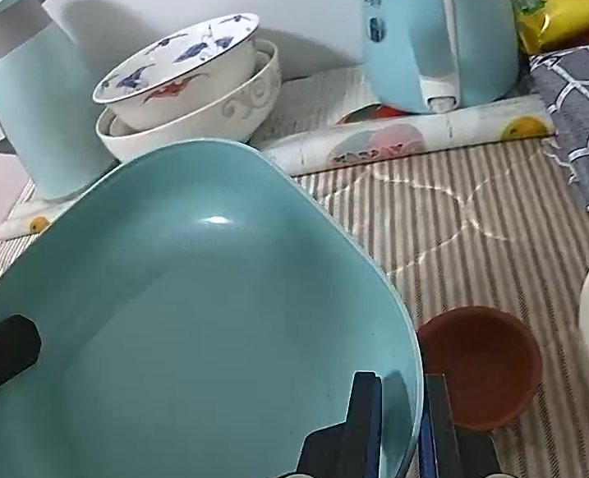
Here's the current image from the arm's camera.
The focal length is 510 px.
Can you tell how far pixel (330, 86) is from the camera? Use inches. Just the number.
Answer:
20.8
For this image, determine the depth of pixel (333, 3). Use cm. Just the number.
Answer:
51.2
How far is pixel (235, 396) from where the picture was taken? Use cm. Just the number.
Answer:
14.5
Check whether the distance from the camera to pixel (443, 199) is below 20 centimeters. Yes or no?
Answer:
No
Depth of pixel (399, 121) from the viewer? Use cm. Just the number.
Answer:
39.6
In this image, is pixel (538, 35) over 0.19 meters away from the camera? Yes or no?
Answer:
Yes
